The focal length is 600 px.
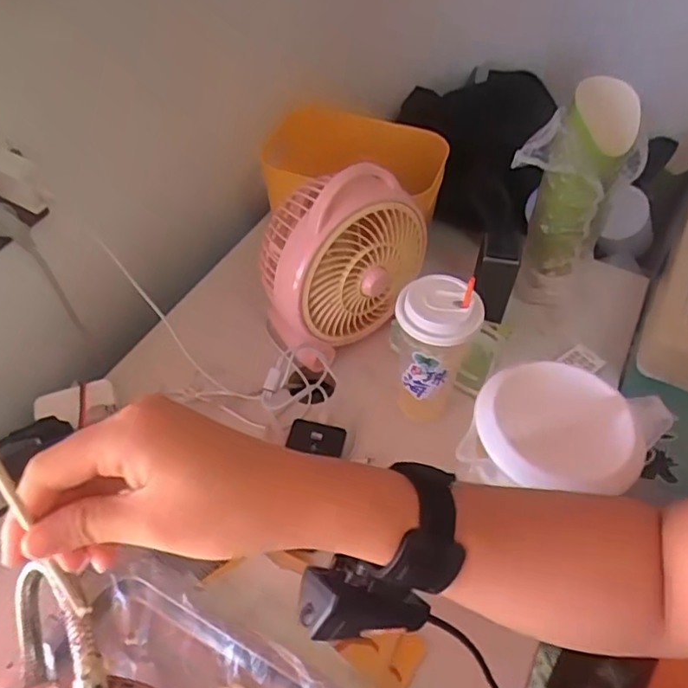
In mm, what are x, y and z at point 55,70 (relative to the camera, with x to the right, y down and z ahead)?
(-476, -452, 988)

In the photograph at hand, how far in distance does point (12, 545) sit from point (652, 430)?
1.547ft

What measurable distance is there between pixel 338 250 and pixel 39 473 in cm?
46.9

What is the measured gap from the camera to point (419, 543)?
0.935 feet

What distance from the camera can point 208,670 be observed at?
47.3cm

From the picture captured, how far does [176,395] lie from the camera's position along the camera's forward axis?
2.485 feet

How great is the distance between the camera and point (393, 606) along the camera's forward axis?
0.315 m

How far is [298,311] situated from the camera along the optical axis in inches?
28.34

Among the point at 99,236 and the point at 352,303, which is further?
the point at 99,236

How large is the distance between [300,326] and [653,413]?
39.4 centimetres

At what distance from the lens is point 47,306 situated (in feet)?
2.434

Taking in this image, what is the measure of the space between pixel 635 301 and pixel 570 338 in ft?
0.367

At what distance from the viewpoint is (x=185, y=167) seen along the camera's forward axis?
107.4cm

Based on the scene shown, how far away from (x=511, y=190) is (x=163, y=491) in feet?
2.658

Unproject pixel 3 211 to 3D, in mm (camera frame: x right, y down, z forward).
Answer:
(-361, -140, 635)

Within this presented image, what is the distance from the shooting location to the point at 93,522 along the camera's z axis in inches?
10.07

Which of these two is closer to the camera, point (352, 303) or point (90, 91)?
point (352, 303)

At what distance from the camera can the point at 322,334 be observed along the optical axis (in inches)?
29.18

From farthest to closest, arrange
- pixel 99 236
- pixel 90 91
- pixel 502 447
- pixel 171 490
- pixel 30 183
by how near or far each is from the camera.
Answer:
pixel 99 236 → pixel 90 91 → pixel 30 183 → pixel 502 447 → pixel 171 490

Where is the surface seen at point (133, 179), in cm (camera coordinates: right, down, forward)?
(-39.6, -31.0, 112.7)

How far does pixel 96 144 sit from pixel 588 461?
39.01 inches

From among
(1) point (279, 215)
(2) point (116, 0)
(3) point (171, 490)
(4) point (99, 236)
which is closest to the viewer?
(3) point (171, 490)

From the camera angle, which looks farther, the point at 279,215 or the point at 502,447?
the point at 279,215
